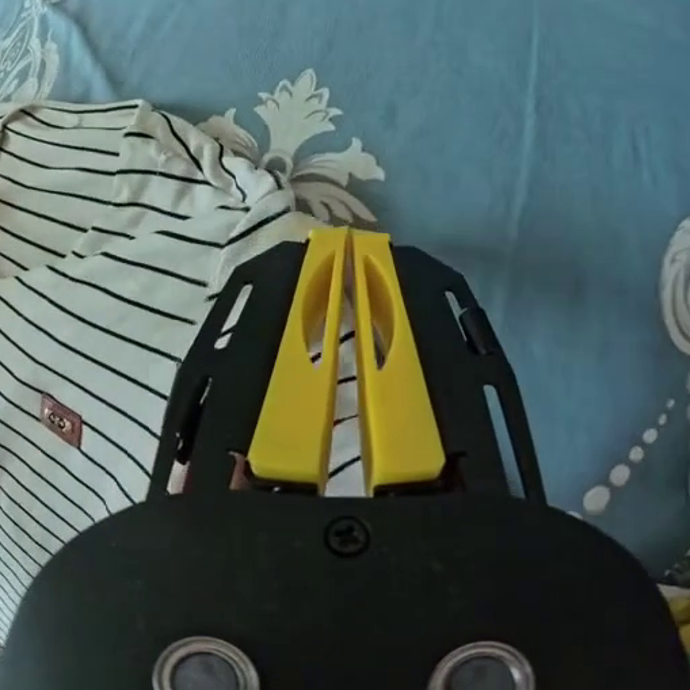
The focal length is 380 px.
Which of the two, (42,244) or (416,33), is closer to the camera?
(416,33)

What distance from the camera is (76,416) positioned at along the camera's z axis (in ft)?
0.85

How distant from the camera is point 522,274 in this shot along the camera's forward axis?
218 millimetres

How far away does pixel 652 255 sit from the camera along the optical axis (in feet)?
0.67

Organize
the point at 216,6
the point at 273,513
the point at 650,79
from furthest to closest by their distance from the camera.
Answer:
1. the point at 216,6
2. the point at 650,79
3. the point at 273,513

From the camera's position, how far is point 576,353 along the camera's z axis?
21.8cm

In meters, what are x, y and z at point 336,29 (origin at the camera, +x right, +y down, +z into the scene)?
(-0.007, -0.227, 0.213)

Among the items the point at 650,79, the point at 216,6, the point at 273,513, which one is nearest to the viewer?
the point at 273,513

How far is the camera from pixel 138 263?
24.2 centimetres

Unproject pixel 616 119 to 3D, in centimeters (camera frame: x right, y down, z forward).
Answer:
(19.7, -14.7, 19.6)

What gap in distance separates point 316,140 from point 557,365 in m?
0.21

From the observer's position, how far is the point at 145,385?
247mm

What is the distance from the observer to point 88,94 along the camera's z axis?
24.2 cm

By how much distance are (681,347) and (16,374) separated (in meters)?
0.52

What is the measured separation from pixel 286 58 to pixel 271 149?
76 mm

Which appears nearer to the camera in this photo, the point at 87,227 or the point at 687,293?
the point at 687,293

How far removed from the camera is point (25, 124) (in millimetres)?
254

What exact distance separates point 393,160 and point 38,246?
0.988ft

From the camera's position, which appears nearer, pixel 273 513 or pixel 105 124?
pixel 273 513

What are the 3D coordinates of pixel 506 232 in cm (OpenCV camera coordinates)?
(10.1, -6.6, 21.6)

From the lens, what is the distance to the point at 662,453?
21.5 cm

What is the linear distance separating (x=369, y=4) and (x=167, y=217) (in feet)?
0.73

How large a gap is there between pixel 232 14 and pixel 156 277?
0.731 ft
